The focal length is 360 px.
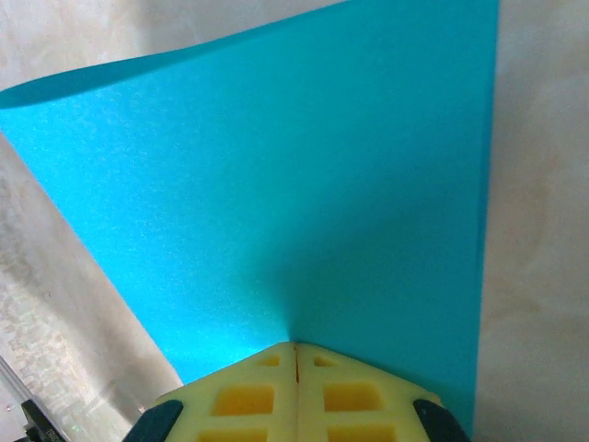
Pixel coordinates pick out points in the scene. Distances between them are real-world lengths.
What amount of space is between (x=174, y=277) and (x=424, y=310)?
0.07 meters

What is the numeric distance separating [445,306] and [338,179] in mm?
30

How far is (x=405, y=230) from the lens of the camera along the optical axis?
0.212 ft

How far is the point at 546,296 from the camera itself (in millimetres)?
53

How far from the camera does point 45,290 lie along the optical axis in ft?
0.76

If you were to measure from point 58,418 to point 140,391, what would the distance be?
0.884 ft

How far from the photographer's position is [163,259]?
0.348ft

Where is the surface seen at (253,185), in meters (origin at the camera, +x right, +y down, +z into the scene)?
(-0.009, -0.008, 0.078)

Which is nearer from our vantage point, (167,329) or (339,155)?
(339,155)

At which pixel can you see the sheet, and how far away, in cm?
(304, 184), 7.2 cm

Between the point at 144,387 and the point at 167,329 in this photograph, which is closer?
the point at 167,329

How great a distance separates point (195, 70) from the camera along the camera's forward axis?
0.07 meters

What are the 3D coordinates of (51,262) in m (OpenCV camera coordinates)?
(-0.137, 0.021, 0.203)

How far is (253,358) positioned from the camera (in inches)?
3.18

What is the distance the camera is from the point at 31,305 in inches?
10.74

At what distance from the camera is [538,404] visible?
58mm

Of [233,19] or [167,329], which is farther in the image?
[167,329]

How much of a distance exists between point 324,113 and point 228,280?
5.1 cm
